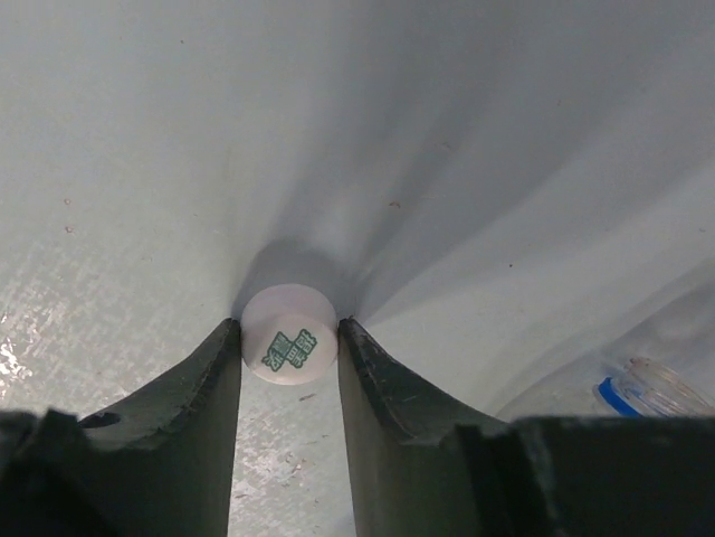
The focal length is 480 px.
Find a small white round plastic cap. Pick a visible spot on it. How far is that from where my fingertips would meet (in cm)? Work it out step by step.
Where the fingertips would meet: pixel (288, 327), depth ≈ 14.9 cm
Small white round plastic cap: pixel (288, 318), depth ≈ 13.8 cm
Forward = object depth − fingertip depth = 13.8 − 14.9 = -1.1 cm
Right of the fingertips ≈ 0.0 cm
Down from the fingertips ≈ -0.4 cm
Straight-line distance = √(forward² + right² + down²) = √((-1.1)² + 0.0² + (-0.4)²) = 1.2 cm
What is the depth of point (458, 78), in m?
0.114
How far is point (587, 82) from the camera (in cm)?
11.5
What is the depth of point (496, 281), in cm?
14.5
